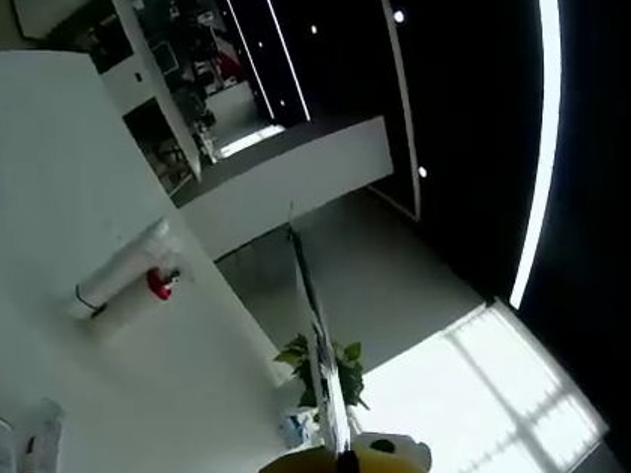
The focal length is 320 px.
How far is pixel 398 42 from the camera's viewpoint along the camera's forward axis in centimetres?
237.0

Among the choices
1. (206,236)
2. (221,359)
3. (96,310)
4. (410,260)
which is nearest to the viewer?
(96,310)

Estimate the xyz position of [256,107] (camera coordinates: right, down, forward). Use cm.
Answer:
(-111.8, -245.0, 553.9)

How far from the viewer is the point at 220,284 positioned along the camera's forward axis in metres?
1.26

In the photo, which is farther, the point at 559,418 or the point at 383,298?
the point at 383,298

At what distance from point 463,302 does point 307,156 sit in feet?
6.63

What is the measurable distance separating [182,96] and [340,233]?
2448 millimetres

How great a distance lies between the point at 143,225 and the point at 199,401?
0.45 meters

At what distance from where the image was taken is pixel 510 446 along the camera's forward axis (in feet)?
5.56

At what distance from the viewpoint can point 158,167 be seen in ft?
12.75

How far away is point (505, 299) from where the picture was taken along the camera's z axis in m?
2.62

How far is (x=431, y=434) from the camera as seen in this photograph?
197.2 cm

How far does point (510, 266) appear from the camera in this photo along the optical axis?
2565 mm

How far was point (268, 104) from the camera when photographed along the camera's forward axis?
5630 millimetres

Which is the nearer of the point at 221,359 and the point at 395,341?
the point at 221,359

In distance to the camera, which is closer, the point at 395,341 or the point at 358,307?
the point at 395,341

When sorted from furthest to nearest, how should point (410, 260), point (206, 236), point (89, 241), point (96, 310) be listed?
point (410, 260), point (206, 236), point (89, 241), point (96, 310)

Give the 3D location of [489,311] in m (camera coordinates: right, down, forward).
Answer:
(1.640, 0.655, 2.616)

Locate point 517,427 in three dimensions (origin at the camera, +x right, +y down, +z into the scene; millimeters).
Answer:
(1605, 1435, 1787)

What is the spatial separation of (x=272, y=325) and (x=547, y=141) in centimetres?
282.2

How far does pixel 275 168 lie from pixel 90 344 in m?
2.64

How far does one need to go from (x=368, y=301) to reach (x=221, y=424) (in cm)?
262.8

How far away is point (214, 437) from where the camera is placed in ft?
1.54
